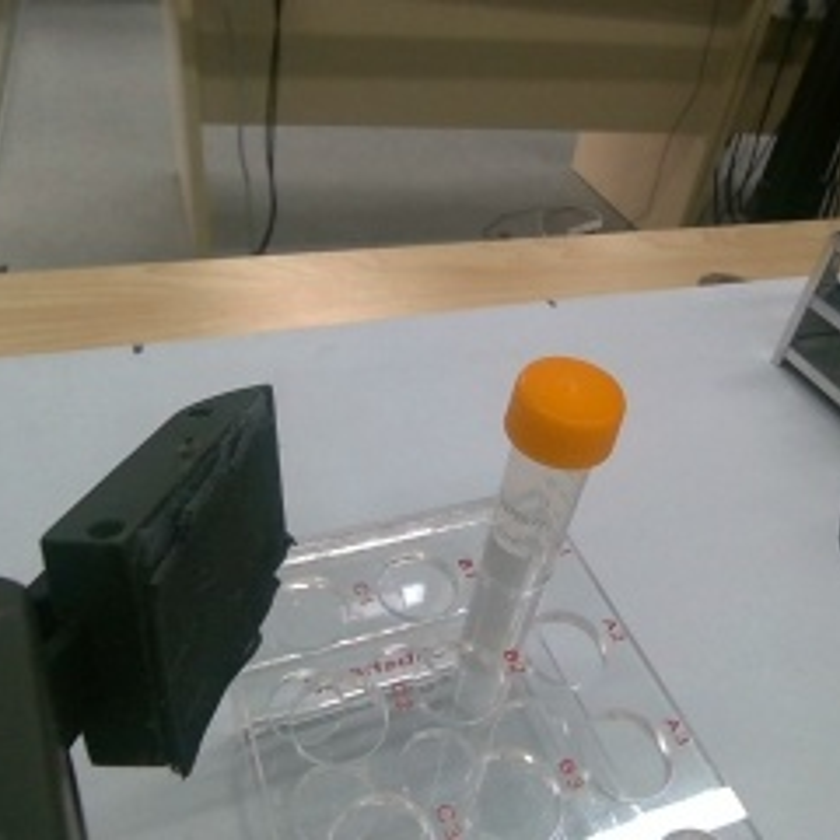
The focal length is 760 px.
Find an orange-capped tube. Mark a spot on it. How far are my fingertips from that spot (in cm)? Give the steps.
Where the fingertips would meet: pixel (553, 433), depth ≈ 11.2 cm
Orange-capped tube: pixel (565, 411), depth ≈ 13.5 cm
Forward = object depth - fingertip depth = 13.5 - 11.2 = 2.3 cm
Right of the fingertips ≈ 0.4 cm
Down from the fingertips ≈ -0.3 cm
Straight-line distance = sqrt(forward^2 + right^2 + down^2) = sqrt(2.3^2 + 0.4^2 + (-0.3)^2) = 2.4 cm
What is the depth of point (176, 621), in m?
0.068
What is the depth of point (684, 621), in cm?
25.5
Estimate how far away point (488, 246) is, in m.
0.481
